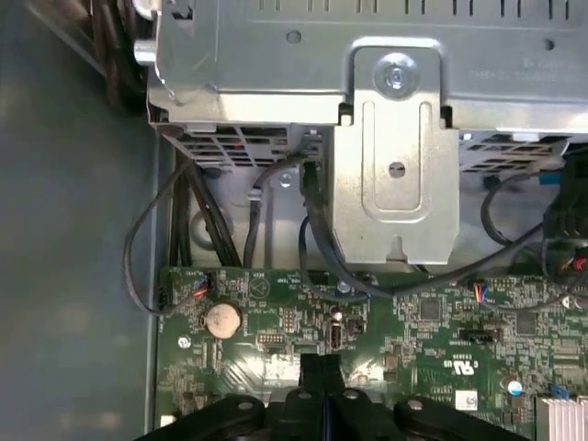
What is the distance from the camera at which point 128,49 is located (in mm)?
130

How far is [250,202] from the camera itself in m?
0.236

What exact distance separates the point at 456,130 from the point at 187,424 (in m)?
0.135

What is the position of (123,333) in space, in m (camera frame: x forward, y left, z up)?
(0.178, 0.083, -0.054)

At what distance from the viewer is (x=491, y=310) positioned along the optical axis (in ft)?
0.712

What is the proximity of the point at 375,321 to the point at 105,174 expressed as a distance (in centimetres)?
16.4

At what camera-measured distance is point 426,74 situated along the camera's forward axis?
140 millimetres

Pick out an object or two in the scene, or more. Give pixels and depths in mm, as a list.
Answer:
- coin battery [221,319]: 211 mm
- metal drive cage [395,164]: 139 mm

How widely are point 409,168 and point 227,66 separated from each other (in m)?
0.081

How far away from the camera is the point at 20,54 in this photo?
0.335ft

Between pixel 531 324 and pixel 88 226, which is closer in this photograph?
pixel 88 226

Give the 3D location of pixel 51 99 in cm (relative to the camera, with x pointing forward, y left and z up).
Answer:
(11.7, 7.8, 4.0)

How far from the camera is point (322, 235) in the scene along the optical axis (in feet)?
0.488

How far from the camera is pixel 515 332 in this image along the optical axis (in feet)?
0.710

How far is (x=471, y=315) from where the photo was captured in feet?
0.712

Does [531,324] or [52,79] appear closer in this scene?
[52,79]

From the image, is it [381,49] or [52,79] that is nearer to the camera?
[52,79]

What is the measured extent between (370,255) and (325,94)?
6.5cm
